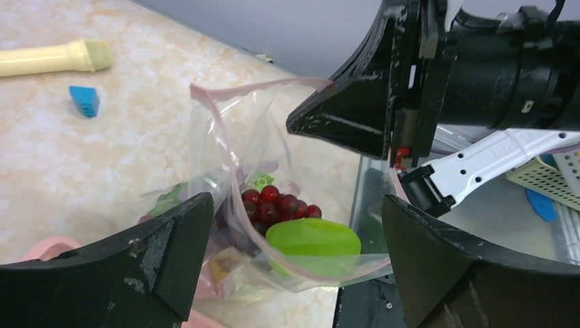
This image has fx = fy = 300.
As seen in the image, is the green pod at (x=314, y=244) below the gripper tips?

Yes.

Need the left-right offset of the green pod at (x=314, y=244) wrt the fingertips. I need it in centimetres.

I'd say 1.6 centimetres to the right.

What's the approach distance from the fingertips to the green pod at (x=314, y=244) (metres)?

I'd say 0.027 metres.

